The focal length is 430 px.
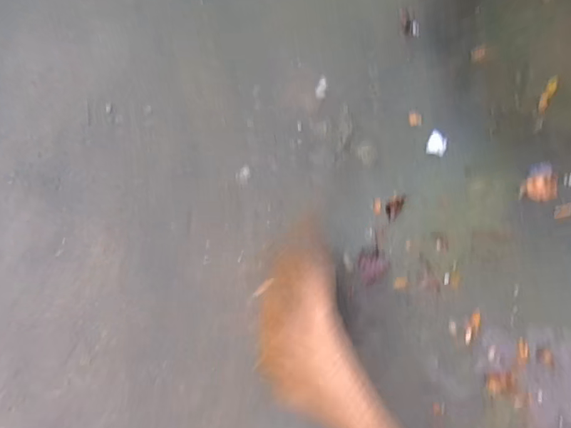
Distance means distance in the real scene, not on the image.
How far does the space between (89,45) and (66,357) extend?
1010 millimetres

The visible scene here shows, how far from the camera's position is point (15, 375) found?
3.731 feet

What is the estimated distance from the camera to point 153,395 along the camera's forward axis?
1.120 metres

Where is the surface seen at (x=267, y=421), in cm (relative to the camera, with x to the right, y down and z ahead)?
(-4.5, 52.7, 108.8)

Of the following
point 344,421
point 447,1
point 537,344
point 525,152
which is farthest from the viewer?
point 447,1

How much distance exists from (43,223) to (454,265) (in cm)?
118.8

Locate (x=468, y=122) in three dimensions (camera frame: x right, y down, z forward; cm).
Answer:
(51.9, -26.0, 121.3)

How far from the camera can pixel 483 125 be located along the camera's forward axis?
120.8 centimetres

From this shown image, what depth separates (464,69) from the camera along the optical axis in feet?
4.137

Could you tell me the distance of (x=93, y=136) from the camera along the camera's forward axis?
135.0 cm

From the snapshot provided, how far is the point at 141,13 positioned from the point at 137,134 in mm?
442

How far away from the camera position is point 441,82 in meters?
1.253

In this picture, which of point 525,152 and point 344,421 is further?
point 525,152

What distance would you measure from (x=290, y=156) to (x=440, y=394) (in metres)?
0.746

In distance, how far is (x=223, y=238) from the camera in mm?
1212

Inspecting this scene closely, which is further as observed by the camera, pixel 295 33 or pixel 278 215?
pixel 295 33

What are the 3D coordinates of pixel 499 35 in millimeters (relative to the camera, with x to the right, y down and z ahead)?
(639, -531, 1275)

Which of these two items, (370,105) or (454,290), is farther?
(370,105)

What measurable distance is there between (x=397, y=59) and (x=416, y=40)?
0.313ft

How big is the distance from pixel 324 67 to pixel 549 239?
0.789 metres

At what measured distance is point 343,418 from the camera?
70.0cm

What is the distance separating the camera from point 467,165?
1.173m

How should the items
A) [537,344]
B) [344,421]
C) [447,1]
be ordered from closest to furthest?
[344,421] → [537,344] → [447,1]
